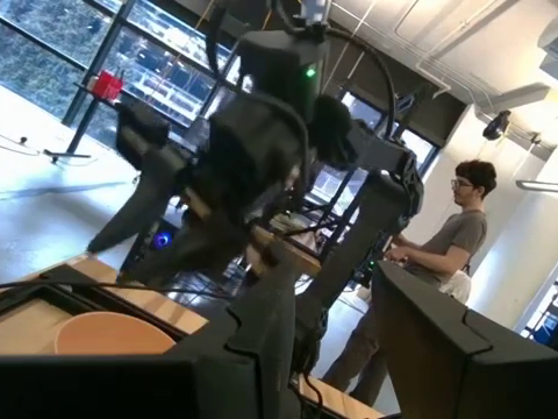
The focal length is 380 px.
camera depth of the spot at pixel column 5, row 41	13.3 ft
camera distance difference the spot at pixel column 393, row 41 vs the spot at pixel column 262, row 391	13.4 ft
depth at the spot at pixel column 69, row 105	13.6 ft
nearer of the spot at pixel column 524, row 63 and the spot at pixel column 498, row 130	The spot at pixel column 524, row 63
